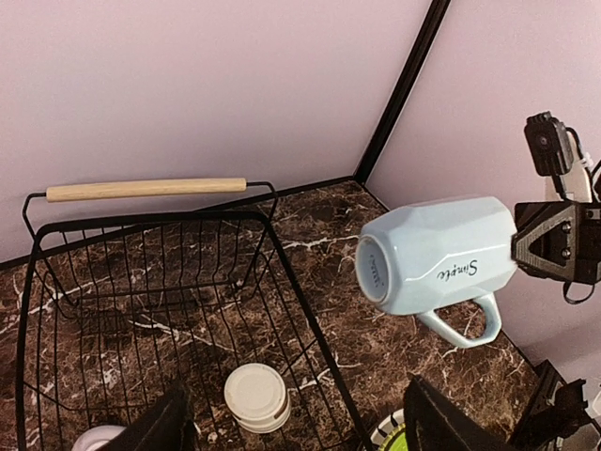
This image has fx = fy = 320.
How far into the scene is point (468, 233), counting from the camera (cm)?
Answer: Roughly 19.0 centimetres from the viewpoint.
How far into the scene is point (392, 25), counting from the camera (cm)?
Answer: Roughly 58.5 centimetres from the viewpoint.
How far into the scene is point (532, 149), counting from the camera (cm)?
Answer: Roughly 22.2 centimetres from the viewpoint.
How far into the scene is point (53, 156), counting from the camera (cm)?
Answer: Roughly 37.9 centimetres from the viewpoint.
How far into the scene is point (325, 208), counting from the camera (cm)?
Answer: Roughly 74.3 centimetres from the viewpoint.
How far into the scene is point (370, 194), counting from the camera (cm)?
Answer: Roughly 85.5 centimetres from the viewpoint.
